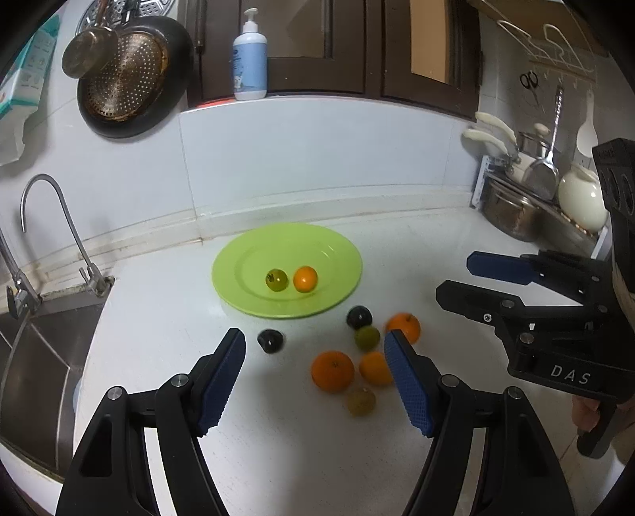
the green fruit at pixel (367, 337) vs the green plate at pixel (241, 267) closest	The green fruit
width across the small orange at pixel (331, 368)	39mm
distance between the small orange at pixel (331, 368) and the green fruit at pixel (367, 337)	55mm
